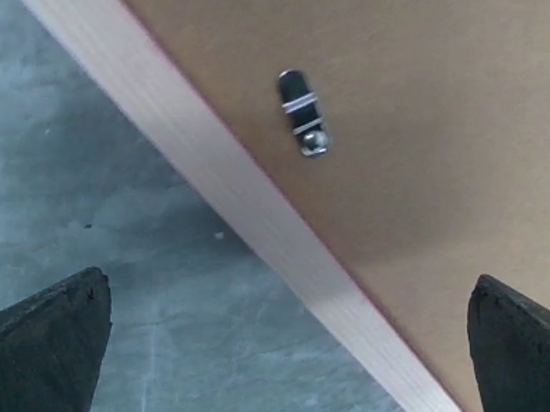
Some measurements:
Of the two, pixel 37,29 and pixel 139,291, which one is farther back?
pixel 139,291
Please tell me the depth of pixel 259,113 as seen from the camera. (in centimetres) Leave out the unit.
16.0
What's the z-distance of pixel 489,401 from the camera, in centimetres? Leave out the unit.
12.6
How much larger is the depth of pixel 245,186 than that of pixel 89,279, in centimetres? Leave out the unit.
3.0
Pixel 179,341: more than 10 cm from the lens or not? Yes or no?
Yes
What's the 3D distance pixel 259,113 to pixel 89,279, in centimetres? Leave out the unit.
5.9
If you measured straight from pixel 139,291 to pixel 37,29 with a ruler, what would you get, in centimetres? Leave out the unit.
7.2
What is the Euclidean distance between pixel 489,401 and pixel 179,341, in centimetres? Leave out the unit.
9.2
